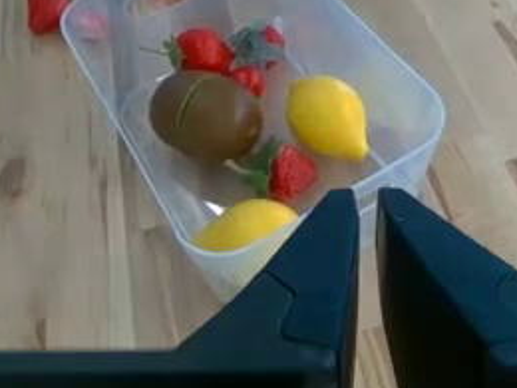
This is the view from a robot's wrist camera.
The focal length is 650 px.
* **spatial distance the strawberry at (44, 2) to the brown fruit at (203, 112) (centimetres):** 18.9
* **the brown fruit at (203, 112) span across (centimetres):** 6.3
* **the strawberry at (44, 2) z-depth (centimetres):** 46.5
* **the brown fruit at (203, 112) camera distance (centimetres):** 35.5
